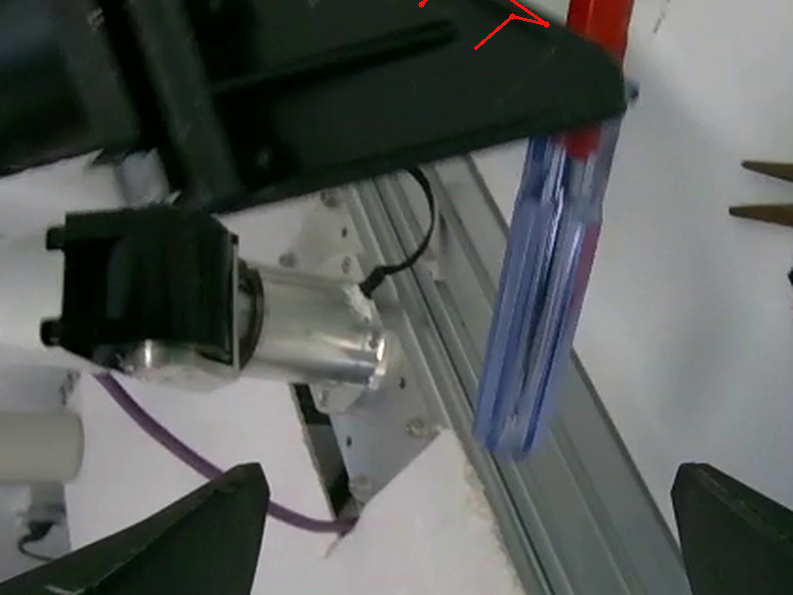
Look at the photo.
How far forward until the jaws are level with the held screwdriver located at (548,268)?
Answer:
5.0 cm in the pointing direction.
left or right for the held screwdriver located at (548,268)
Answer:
Right, judging by the image.
